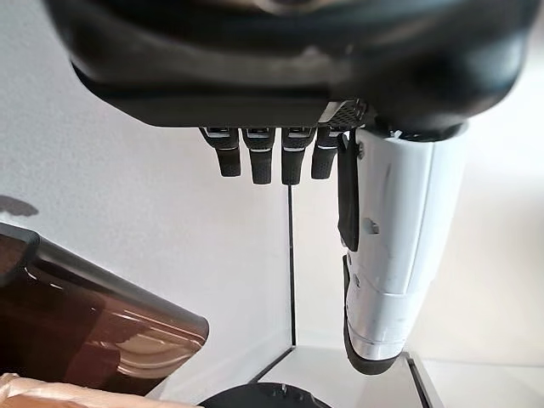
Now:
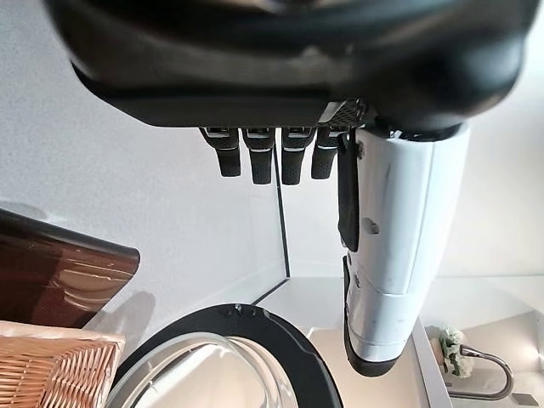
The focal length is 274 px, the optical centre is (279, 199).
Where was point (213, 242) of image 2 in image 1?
[231, 303]
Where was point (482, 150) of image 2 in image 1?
[490, 230]
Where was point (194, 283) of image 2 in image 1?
[209, 347]
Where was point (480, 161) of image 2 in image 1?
[489, 240]
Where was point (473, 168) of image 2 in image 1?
[482, 247]
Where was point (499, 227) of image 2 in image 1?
[511, 308]
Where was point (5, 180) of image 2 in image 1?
[67, 231]
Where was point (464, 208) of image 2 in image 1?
[475, 286]
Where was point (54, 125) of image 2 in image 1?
[118, 182]
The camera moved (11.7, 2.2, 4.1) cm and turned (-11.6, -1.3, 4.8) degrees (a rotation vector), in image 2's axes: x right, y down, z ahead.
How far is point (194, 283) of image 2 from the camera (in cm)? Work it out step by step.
In image 1: (209, 347)
Lens distortion: small
Without the rotation = (209, 347) rotated by (11.6, 1.3, -4.8) degrees = (230, 286)
Parallax in x = 230 - 194 = 36 px
Pixels from centre = 230 - 279 = -49 px
Depth = (focal length × move right - pixels from centre × move ahead) / parallax = (274 × 11.7 - (-49) × 4.1) / 36 = (3205.8 - (-200.9)) / 36 = 3406.7 / 36 = 94.6 cm
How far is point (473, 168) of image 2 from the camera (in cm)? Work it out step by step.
In image 1: (482, 247)
Lens distortion: small
Without the rotation = (482, 247) rotated by (11.6, 1.3, -4.8) degrees = (491, 174)
Parallax in x = 491 - 473 = 18 px
Pixels from centre = 491 - 279 = 212 px
Depth = (focal length × move right - pixels from centre × move ahead) / parallax = (274 × 11.7 - 212 × 4.1) / 18 = (3205.8 - 869.2) / 18 = 2336.6 / 18 = 129.8 cm
